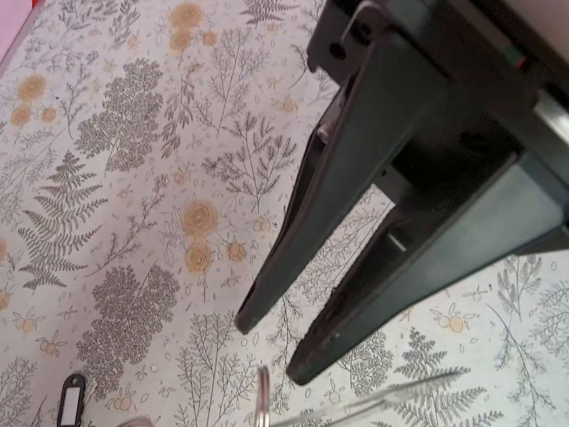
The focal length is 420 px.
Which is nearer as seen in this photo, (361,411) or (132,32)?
(361,411)

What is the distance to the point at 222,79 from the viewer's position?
50.8 centimetres

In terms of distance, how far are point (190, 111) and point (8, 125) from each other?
0.238m

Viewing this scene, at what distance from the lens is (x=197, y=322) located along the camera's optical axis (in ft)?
1.292

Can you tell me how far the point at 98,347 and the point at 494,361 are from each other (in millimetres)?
357

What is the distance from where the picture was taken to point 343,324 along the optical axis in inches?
4.44

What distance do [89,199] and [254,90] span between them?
8.71 inches

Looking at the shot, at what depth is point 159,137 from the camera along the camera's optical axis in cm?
48.2

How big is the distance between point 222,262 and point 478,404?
252 mm

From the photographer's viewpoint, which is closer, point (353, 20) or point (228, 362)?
point (353, 20)

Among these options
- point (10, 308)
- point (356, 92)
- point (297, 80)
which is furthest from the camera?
point (297, 80)

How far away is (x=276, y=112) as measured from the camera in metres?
0.481

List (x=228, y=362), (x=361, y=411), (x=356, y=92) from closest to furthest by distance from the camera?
(x=356, y=92) → (x=361, y=411) → (x=228, y=362)

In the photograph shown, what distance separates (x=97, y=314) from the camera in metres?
0.405

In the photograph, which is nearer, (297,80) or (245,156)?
(245,156)

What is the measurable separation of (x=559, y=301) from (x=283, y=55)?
1.224 ft

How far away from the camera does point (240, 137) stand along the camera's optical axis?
47.2 centimetres

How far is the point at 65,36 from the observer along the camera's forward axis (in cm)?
56.6

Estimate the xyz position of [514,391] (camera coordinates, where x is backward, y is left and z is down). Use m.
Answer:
(-0.351, -0.187, 0.136)

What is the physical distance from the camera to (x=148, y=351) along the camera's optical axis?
38.7cm

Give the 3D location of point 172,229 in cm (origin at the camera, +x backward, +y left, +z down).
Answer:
(-43.5, 12.0, 1.6)

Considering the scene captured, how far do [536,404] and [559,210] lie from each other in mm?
308

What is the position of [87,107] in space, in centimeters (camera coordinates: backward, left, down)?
(-51.1, 24.7, -12.2)
